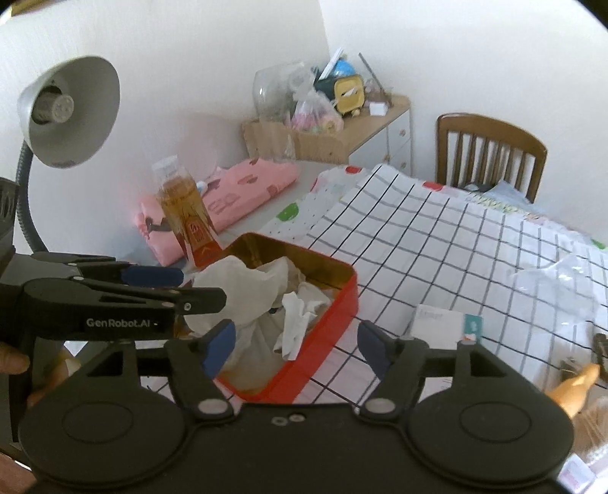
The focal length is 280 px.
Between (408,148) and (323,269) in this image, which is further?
(408,148)

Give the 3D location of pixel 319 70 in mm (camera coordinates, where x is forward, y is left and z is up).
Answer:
(939, -80, 749)

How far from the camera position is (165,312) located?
0.457 feet

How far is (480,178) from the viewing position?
0.931 m

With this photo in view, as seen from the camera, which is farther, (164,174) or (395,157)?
(395,157)

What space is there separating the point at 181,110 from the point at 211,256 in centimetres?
45.2

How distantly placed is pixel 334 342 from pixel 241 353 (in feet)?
0.344

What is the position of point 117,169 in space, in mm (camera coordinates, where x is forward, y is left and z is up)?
(549, 432, 214)

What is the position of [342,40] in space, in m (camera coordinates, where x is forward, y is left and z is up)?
(0.941, -0.186, 0.942)

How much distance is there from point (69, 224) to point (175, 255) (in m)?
0.302

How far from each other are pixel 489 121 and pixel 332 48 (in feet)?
2.390

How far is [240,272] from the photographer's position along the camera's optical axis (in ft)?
0.975

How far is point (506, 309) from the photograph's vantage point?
29.1 cm

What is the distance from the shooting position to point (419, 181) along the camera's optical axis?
543mm

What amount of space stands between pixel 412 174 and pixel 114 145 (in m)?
1.150

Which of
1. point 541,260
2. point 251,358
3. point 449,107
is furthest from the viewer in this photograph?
point 449,107

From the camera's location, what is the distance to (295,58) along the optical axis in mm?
874

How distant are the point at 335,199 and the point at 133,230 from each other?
1.618 ft

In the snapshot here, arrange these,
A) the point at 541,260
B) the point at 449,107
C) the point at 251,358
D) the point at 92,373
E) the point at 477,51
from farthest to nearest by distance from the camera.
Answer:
1. the point at 449,107
2. the point at 477,51
3. the point at 541,260
4. the point at 251,358
5. the point at 92,373

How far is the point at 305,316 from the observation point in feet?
0.893

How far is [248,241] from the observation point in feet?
1.342

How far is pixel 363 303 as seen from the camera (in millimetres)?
354
